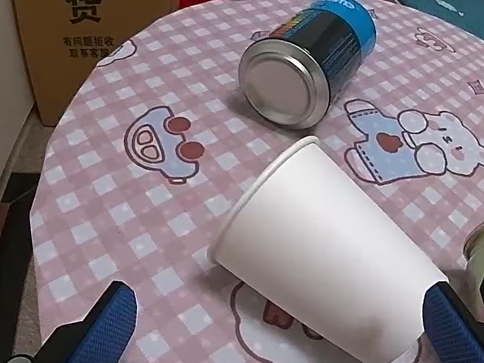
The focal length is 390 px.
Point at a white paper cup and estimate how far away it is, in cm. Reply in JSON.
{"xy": [305, 238], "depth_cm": 14.1}
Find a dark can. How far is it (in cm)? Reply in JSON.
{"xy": [294, 71], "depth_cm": 22.4}
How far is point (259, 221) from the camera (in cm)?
14.2
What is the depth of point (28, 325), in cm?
75.7
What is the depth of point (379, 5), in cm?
44.8
